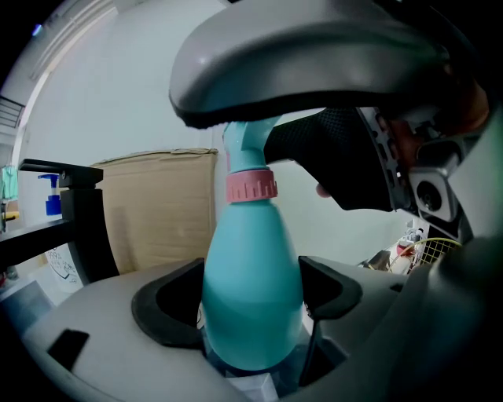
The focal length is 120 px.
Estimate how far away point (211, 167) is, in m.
0.170
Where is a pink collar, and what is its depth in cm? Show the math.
Pixel: (252, 186)
Endpoints: (249, 169), (252, 200)
Apparent size = sqrt((252 - 249)^2 + (200 - 169)^2) = 31 px
Physical size: about 1.7 cm
Distance from the camera = focal length * physical size / apparent size = 120 * 1.7 / 31 = 6.6 cm
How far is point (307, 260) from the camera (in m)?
0.067
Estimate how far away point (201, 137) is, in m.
0.170
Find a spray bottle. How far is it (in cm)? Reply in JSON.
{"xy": [252, 252], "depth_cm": 5.6}
